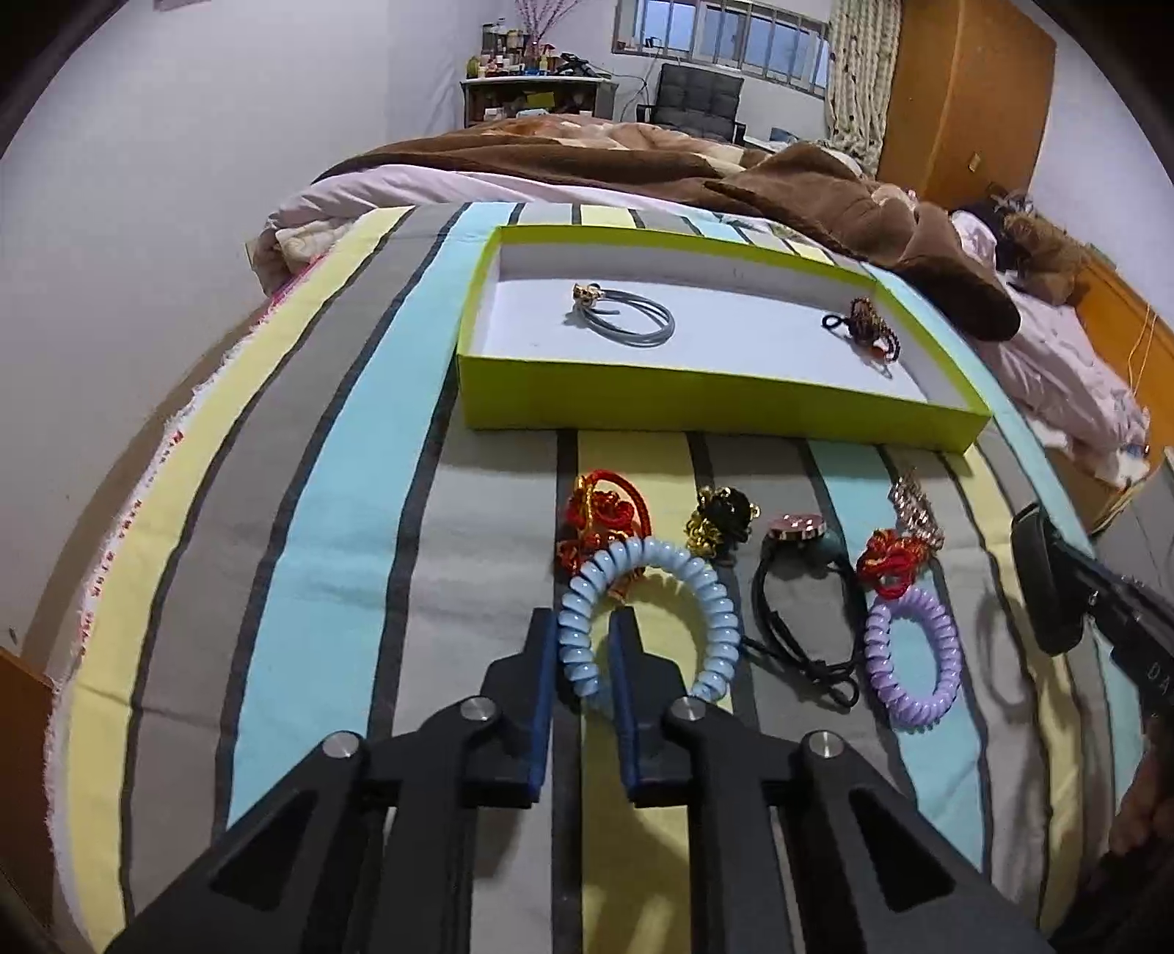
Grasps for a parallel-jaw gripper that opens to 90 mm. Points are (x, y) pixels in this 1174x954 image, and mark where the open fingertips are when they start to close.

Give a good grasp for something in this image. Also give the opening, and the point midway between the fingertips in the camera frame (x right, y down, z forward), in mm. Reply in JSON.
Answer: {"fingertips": [[795, 580], [808, 505]], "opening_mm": 35, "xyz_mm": [79, 12, 146]}

